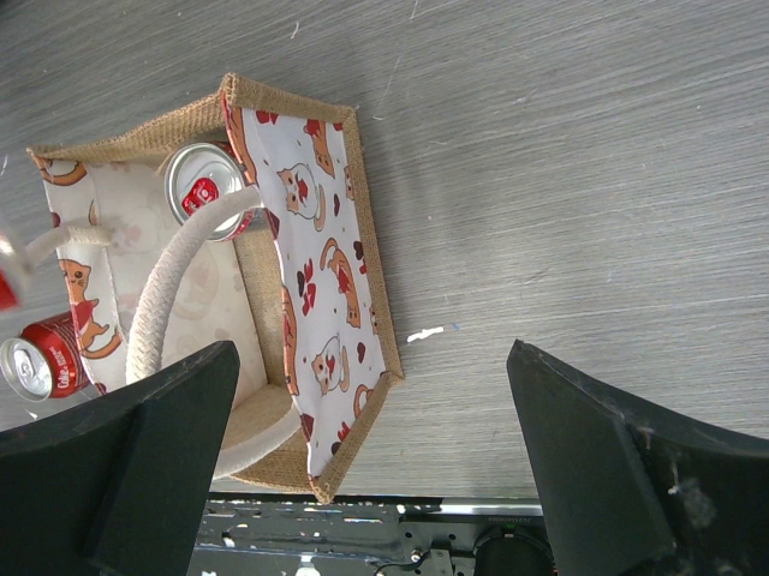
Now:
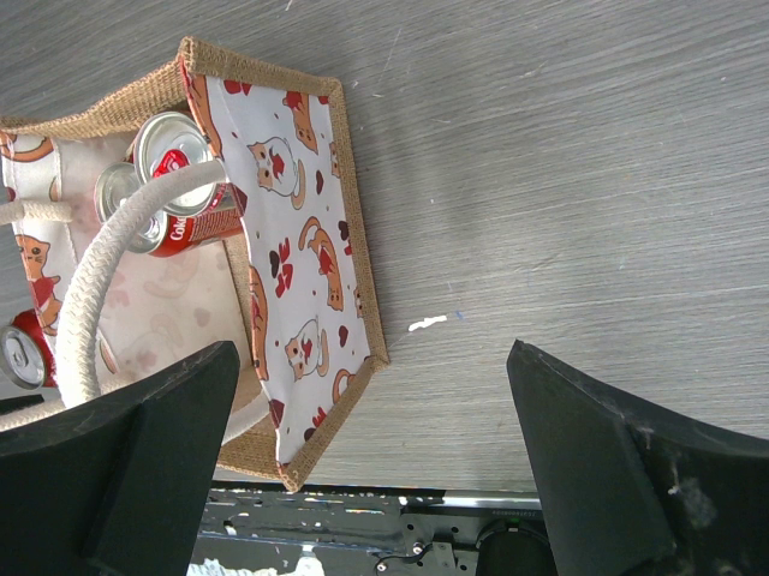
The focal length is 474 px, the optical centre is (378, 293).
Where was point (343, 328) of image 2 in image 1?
[360, 344]
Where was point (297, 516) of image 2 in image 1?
[296, 526]
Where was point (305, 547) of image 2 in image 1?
[304, 558]
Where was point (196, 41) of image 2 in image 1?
[237, 77]
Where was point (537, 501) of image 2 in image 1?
[533, 505]
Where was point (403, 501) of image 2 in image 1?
[401, 509]
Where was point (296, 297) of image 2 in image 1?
[319, 315]
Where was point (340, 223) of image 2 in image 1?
[355, 243]
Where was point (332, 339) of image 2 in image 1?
[351, 355]
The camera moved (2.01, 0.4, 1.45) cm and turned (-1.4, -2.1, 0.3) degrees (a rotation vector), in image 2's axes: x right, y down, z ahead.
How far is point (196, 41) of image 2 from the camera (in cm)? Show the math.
Same point in image 1: (237, 77)
Lens distortion: small
Corrected for the turn = (237, 77) rotated by (1.4, 2.1, -0.3) degrees = (253, 66)
Disparity in x = 253 - 196 = 57 px
Pixels from centre = 253 - 378 = -125 px
Depth = (focal length × move right - pixels from centre × move ahead) / disparity = (474 × 2.01 - (-125) × 1.45) / 57 = (952.74 - (-181.25)) / 57 = 1133.99 / 57 = 19.9 cm
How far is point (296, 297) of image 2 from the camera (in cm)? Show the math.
Same point in image 1: (319, 315)
Lens distortion: small
Corrected for the turn = (319, 315) rotated by (1.4, 2.1, -0.3) degrees = (337, 304)
Disparity in x = 337 - 296 = 41 px
Pixels from centre = 337 - 378 = -41 px
Depth = (focal length × move right - pixels from centre × move ahead) / disparity = (474 × 2.01 - (-41) × 1.45) / 41 = (952.74 - (-59.45)) / 41 = 1012.19 / 41 = 24.7 cm
